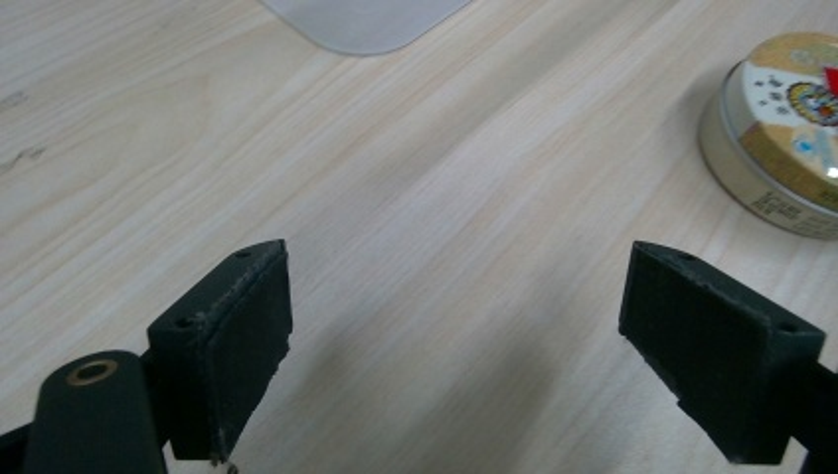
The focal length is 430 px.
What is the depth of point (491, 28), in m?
0.18
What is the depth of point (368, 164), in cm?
14.7
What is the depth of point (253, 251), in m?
0.09
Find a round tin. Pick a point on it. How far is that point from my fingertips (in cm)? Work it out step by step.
Where the fingertips would meet: at (455, 265), depth: about 11.4 cm
Round tin: at (779, 139), depth: about 12.6 cm
Ahead = object depth - fingertip depth = 12.6 - 11.4 = 1.2 cm
Right of the fingertips: about 9.7 cm
Down from the fingertips: about -3.7 cm
Total distance = sqrt(ahead^2 + right^2 + down^2) = sqrt(1.2^2 + 9.7^2 + (-3.7)^2) = 10.5 cm
